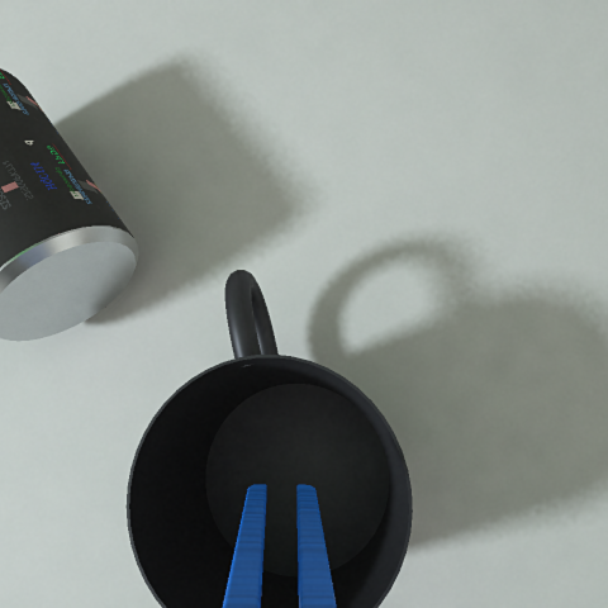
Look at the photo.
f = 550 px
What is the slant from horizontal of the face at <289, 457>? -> 0 degrees
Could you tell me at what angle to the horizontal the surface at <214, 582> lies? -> 87 degrees
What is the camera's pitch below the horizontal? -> 76 degrees
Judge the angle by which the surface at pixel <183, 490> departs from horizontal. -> 87 degrees
